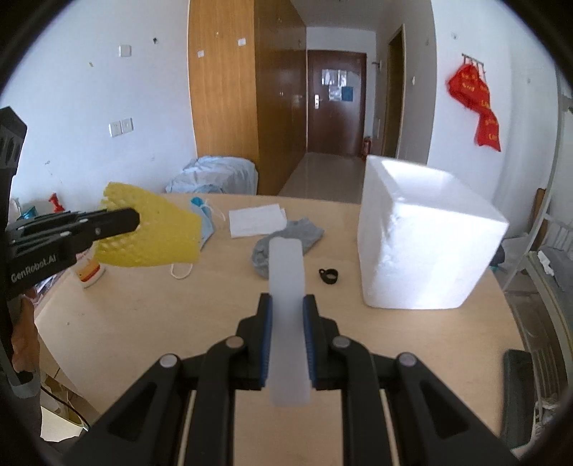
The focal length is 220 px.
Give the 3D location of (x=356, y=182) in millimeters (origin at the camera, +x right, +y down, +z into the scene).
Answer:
(885, -783, 2635)

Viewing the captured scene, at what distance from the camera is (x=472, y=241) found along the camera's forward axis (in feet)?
0.609

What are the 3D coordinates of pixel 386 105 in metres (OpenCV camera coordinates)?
(1.302, -1.822, 2.249)

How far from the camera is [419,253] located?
21.0cm

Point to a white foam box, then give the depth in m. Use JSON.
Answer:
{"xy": [425, 233], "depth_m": 0.194}

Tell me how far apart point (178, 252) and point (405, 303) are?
282mm

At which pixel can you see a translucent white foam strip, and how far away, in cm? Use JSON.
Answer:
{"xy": [286, 286], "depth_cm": 12.4}

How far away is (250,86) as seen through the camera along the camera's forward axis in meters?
1.289

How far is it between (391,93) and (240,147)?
202.9 cm

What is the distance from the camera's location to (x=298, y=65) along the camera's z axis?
2.343m

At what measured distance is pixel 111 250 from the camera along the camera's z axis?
4.82 inches

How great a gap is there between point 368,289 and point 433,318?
11.7 centimetres

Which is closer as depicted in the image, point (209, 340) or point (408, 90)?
point (209, 340)

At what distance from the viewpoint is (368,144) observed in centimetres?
337.9

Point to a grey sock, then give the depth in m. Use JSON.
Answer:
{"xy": [305, 229], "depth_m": 0.409}

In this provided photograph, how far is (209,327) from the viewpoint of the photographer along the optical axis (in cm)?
26.0

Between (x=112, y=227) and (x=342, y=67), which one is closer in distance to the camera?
(x=112, y=227)

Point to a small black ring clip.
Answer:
(329, 276)

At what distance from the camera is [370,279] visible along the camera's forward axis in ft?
0.848

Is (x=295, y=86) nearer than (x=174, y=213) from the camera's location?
No

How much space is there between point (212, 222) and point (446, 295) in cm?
44.0
